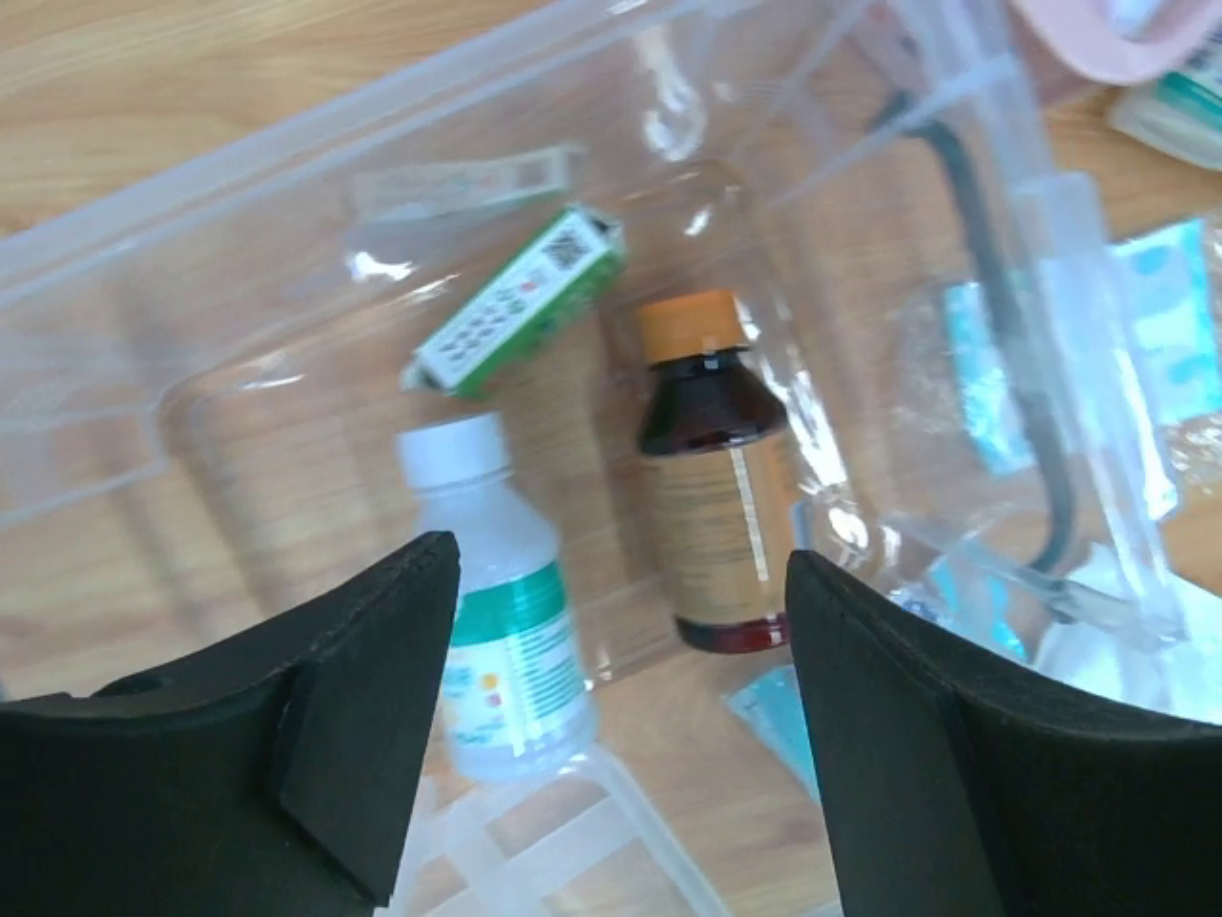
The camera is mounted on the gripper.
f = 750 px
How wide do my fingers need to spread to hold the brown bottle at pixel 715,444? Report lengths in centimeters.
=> 4.0
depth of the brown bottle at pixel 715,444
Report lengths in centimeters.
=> 19.8
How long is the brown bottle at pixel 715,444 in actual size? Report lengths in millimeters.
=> 98
